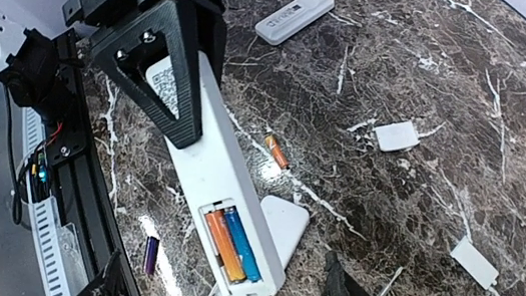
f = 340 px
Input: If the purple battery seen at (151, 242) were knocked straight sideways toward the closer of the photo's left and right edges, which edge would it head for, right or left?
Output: Left
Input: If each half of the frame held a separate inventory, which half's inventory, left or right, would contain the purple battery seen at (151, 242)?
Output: Left
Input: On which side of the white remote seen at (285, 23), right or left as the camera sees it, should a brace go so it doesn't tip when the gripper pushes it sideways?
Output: Right
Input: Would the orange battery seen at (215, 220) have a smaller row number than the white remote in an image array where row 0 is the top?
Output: No
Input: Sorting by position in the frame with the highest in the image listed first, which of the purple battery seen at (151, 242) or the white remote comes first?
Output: The white remote
